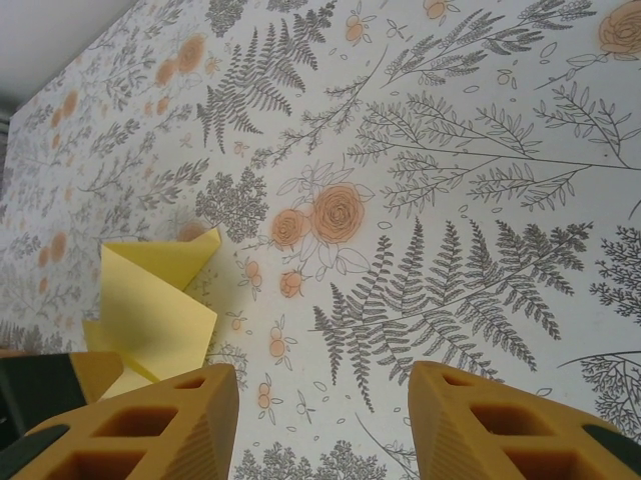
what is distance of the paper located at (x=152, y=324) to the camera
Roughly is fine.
0.29 m
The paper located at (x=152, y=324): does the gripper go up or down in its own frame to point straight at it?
Down
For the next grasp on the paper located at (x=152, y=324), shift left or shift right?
Left
